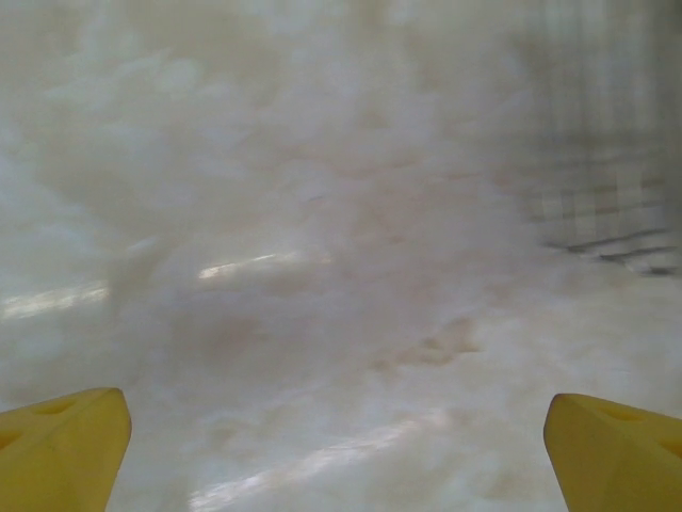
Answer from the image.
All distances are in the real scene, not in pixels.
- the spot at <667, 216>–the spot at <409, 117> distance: 0.243 m
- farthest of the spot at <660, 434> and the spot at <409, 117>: the spot at <409, 117>
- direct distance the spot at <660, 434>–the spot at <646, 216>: 0.322 m
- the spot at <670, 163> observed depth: 0.332 m
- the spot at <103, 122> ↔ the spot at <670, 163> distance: 0.402 m
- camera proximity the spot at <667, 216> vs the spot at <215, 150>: the spot at <215, 150>
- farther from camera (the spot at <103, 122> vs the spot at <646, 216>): the spot at <646, 216>
